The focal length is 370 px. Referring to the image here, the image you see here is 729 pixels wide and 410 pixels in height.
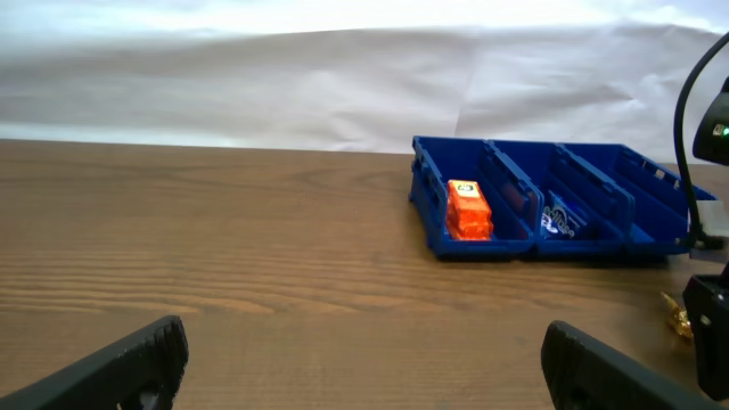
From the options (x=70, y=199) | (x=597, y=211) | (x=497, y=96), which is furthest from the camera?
(x=497, y=96)

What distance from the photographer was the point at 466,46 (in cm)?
54.3

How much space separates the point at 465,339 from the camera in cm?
30.8

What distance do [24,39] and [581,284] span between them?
0.774 metres

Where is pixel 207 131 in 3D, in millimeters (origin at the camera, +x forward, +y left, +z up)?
(596, 240, 121)

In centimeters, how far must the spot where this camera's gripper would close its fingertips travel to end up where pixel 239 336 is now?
23.2

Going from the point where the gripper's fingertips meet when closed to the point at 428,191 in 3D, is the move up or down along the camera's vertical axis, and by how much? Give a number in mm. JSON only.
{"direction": "up", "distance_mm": 52}

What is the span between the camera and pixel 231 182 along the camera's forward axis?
0.510 m

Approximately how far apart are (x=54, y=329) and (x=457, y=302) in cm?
33.8

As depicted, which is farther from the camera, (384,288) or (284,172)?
(284,172)

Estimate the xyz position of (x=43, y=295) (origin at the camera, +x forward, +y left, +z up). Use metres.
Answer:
(0.318, 0.272, -0.078)

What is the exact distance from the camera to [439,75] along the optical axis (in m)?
0.565

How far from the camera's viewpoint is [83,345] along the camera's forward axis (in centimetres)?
27.9

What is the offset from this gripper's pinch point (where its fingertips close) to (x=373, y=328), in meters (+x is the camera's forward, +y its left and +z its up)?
(0.216, -0.014, -0.068)

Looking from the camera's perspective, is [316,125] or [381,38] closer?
[381,38]

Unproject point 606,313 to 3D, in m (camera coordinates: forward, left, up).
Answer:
(0.342, -0.234, -0.101)

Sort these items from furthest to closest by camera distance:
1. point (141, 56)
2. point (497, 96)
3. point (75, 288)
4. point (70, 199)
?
point (497, 96) → point (141, 56) → point (70, 199) → point (75, 288)

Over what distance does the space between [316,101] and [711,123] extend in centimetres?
46.1

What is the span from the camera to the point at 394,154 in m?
0.630

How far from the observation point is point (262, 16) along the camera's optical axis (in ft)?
1.679

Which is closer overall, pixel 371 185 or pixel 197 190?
pixel 197 190

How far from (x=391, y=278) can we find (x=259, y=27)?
1.302 ft

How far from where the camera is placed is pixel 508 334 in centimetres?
31.5

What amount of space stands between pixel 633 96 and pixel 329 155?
51.3 cm

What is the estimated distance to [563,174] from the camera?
0.470 m

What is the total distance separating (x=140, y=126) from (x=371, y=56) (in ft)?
1.253

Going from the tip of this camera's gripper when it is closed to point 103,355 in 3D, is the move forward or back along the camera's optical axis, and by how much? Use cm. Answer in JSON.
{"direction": "back", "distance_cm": 2.2}
